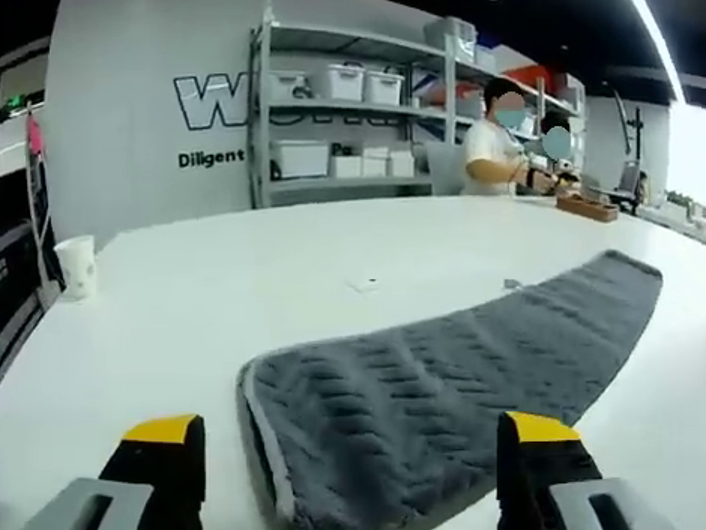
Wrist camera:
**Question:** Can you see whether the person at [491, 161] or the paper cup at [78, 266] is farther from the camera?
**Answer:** The person.

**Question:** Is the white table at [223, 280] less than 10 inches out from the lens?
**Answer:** Nope.

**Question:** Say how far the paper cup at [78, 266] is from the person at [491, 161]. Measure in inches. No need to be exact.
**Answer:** 63 inches.

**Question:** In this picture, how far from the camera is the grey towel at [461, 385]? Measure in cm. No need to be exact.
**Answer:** 21 centimeters.

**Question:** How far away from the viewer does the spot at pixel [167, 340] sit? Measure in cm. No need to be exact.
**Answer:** 28 centimeters.

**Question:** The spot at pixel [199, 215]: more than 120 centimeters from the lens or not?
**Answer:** Yep.

